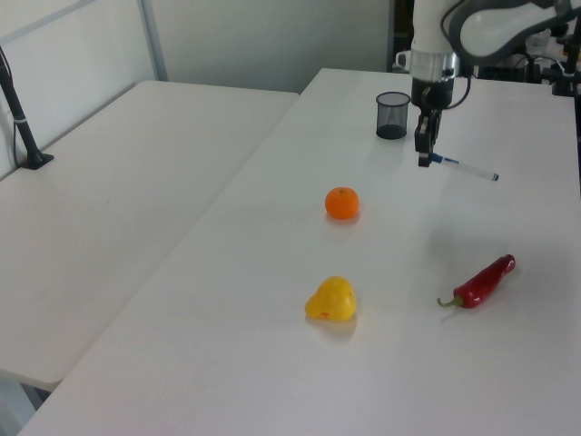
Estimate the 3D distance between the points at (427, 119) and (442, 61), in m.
0.110
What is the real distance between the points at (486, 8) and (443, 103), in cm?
21.4
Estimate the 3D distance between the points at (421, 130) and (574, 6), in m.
0.313
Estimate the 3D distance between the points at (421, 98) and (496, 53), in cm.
18.6
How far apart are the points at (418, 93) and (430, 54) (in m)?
0.077
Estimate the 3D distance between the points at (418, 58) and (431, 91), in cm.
6.4
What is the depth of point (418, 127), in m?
1.056
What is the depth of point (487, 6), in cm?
81.9
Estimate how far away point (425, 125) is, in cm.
101.8
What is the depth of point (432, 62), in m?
0.961
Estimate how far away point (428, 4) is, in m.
0.920
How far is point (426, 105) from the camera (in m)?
1.011
